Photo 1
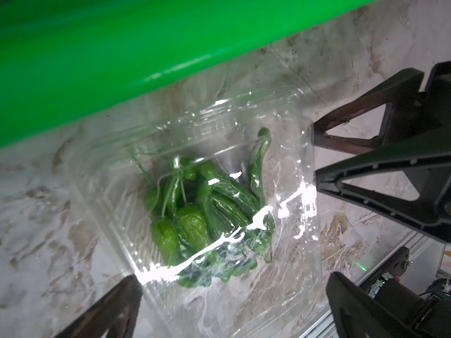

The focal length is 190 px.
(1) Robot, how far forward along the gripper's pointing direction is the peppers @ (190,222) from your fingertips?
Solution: 5.1 cm
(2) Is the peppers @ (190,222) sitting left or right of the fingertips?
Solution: left
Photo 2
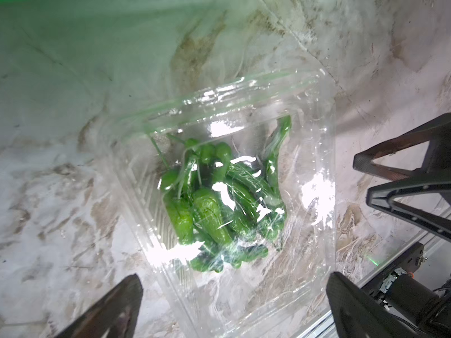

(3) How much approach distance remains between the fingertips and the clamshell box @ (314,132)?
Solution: 13.4 cm
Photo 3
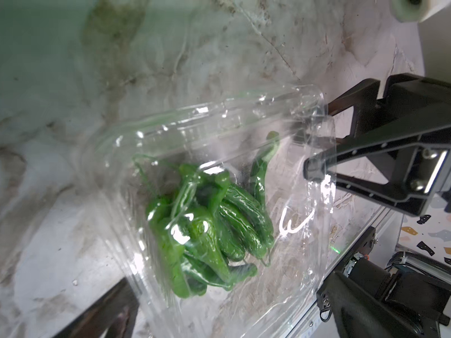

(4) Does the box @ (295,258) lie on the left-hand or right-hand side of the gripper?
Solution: right
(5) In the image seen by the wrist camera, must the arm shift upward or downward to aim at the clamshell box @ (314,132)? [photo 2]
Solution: up
